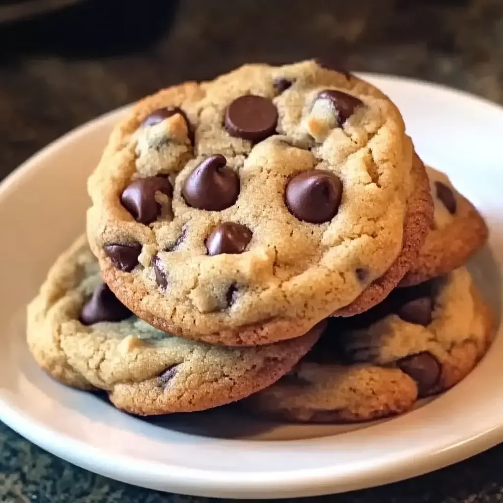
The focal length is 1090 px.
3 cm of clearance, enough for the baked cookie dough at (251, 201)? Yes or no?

No.

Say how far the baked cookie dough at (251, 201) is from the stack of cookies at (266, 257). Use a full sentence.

A straight line from the baked cookie dough at (251, 201) to the stack of cookies at (266, 257) would be 1.9 cm long.

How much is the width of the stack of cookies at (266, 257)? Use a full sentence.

The stack of cookies at (266, 257) measures 10.6 cm across.

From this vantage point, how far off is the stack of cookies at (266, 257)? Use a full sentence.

The stack of cookies at (266, 257) is at a depth of 24.5 cm.

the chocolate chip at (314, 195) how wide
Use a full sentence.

The physical width of the chocolate chip at (314, 195) comes out to 1.2 cm.

